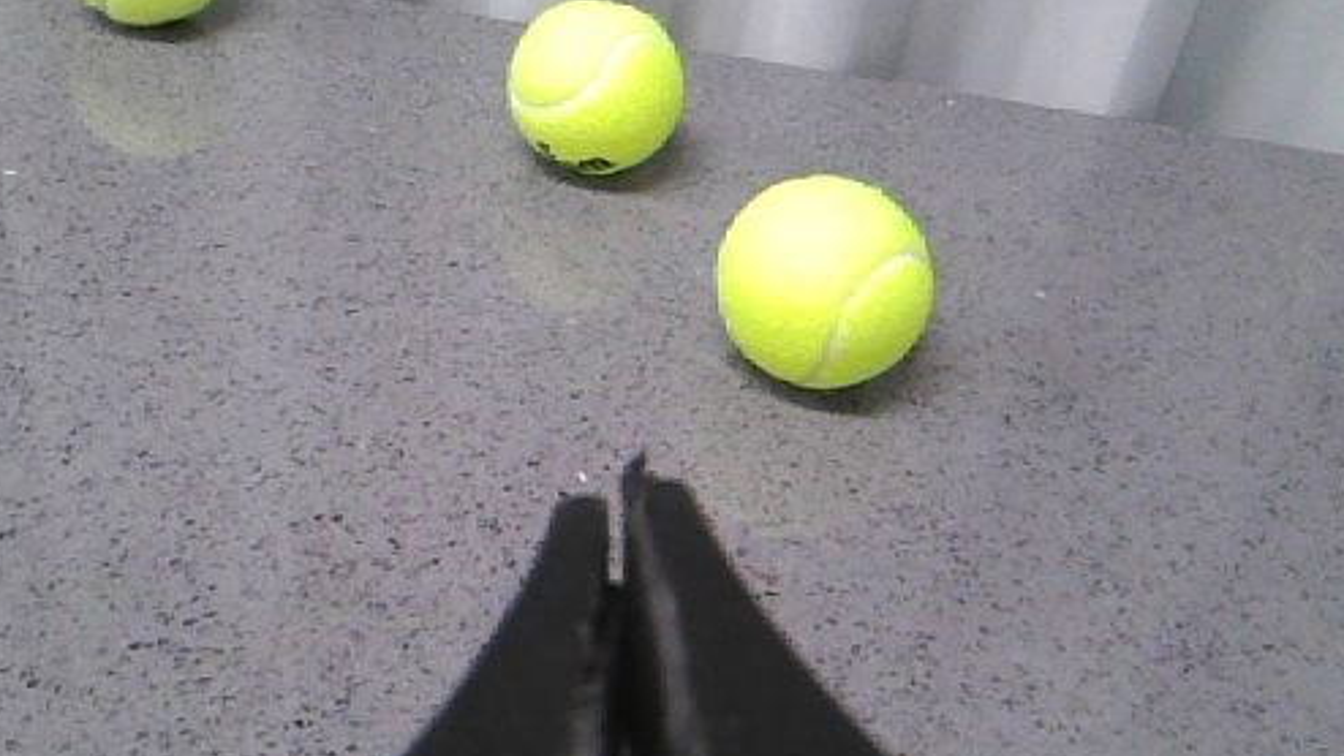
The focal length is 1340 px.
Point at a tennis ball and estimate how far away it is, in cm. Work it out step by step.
Pixel: (822, 259)
Opposite edges: (719, 281), (931, 281)
Apparent size = 931 - 719 = 212 px
True size ~ 6.4 cm
Depth = focal length * true size / apparent size = 1340 * 6.4 / 212 = 40.5 cm
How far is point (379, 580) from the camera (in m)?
0.34
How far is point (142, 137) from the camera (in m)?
0.51
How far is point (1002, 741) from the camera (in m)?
0.32
